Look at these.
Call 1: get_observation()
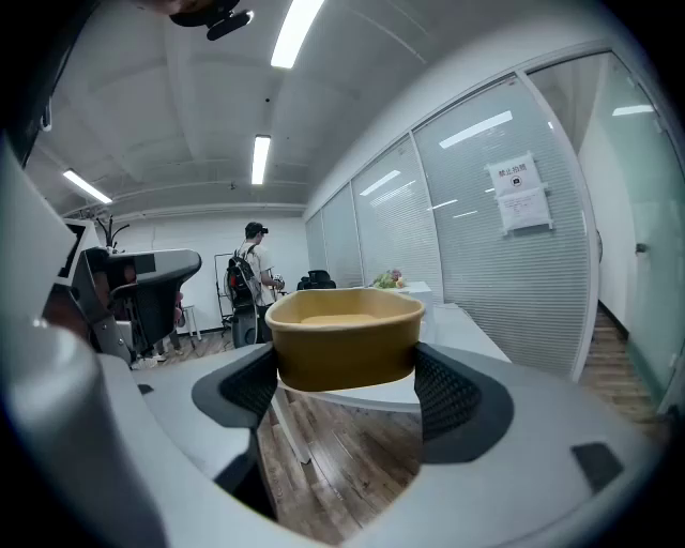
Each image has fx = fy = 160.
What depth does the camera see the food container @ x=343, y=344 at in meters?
0.07 m
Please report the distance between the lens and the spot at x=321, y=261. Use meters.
3.41 m
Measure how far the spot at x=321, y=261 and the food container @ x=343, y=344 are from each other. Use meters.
3.38 m
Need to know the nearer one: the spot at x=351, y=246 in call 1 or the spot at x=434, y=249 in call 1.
the spot at x=434, y=249 in call 1
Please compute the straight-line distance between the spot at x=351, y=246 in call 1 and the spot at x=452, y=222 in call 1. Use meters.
1.45 m
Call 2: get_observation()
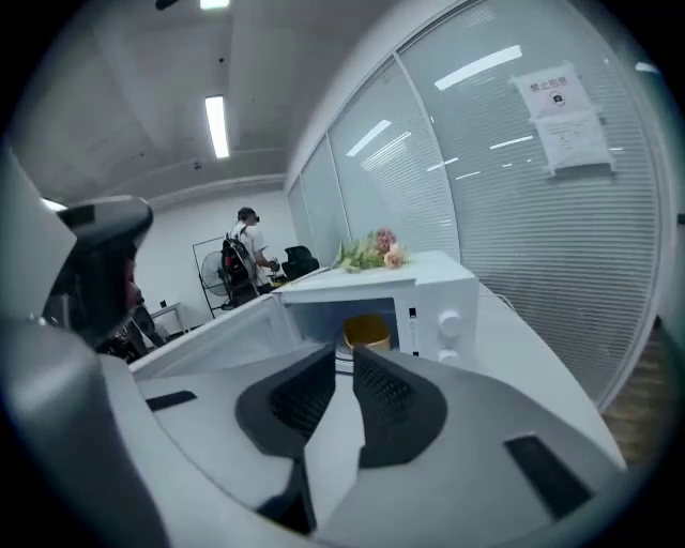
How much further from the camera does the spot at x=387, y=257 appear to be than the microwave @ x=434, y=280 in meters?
0.12 m
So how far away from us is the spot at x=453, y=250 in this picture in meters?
0.84 m
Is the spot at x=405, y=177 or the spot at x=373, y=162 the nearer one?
the spot at x=405, y=177
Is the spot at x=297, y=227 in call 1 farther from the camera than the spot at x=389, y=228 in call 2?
yep
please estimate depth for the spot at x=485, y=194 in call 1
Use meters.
0.81 m
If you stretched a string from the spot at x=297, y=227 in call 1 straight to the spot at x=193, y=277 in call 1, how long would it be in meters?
2.76 m
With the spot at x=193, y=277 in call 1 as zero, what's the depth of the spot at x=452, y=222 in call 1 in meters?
-1.75 m
